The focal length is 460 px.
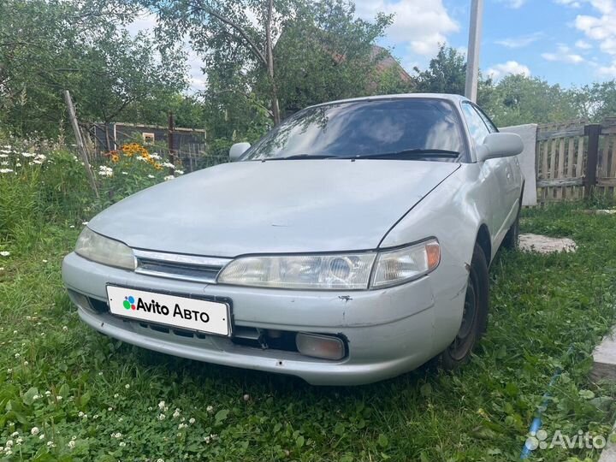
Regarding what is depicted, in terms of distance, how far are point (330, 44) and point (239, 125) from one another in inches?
121

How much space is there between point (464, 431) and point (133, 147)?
183 inches

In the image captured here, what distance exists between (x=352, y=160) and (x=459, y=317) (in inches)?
40.4

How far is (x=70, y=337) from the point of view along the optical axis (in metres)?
2.38

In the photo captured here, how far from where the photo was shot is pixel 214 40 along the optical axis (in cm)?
1008

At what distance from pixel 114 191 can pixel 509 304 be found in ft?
12.0

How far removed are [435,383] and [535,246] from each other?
3.01 metres

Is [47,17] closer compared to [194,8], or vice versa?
[47,17]

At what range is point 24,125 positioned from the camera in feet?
28.5

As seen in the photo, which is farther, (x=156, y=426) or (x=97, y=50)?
(x=97, y=50)

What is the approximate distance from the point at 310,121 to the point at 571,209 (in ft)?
16.7

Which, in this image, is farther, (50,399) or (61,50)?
(61,50)

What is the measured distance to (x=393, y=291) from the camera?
147 cm

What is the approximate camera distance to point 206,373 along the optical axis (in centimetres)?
208

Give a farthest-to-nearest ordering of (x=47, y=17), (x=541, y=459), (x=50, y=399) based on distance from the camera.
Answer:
(x=47, y=17)
(x=50, y=399)
(x=541, y=459)

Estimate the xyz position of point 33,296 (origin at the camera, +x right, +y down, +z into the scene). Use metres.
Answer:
(-1.74, 0.42, 2.92)

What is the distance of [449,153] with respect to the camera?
2.39 m

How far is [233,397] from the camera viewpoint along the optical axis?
192 centimetres

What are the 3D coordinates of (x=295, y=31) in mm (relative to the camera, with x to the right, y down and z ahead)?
(-274, -4412, 10141)

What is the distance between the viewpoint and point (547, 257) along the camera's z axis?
3703mm

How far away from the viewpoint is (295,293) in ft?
4.83

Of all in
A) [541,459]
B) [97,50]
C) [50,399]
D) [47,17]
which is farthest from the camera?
[97,50]

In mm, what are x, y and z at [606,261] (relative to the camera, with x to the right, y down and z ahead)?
(2286, 233, 3520)
